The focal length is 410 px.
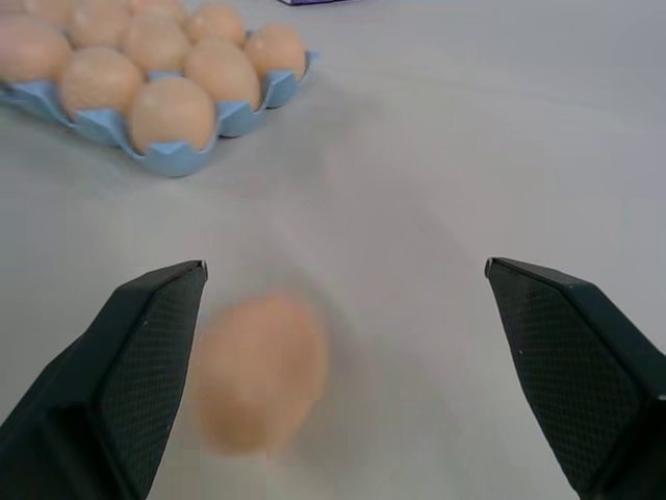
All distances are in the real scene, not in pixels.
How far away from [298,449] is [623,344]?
0.094 metres

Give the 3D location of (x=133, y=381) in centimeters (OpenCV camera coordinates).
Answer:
(-3.1, 2.1, 6.4)

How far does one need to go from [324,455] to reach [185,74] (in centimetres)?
21.5

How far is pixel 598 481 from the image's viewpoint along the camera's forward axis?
0.063m

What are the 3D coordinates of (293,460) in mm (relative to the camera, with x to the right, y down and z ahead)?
(-10, 63, 120)

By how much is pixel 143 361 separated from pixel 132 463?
0.051ft

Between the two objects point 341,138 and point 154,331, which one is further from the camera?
point 341,138

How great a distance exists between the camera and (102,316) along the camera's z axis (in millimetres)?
68

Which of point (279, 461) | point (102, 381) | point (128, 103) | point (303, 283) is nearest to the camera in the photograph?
point (102, 381)

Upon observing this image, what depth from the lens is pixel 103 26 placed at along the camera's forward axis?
25.6 cm

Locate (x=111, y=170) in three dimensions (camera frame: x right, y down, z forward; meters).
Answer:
(-0.123, -0.044, 0.231)

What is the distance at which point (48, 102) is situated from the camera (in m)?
0.220

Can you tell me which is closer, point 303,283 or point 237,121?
point 303,283

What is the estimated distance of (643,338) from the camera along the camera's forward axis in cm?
6.4

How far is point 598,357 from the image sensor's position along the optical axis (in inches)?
2.51

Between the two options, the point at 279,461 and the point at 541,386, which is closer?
the point at 541,386

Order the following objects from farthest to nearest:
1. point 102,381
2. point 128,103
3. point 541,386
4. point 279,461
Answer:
1. point 128,103
2. point 279,461
3. point 541,386
4. point 102,381

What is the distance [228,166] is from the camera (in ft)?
0.773

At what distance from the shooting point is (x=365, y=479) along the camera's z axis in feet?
0.386

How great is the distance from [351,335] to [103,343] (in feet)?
0.327

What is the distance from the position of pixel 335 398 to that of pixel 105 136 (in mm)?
183

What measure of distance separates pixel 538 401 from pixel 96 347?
0.263 ft

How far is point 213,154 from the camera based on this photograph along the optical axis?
24.3 cm
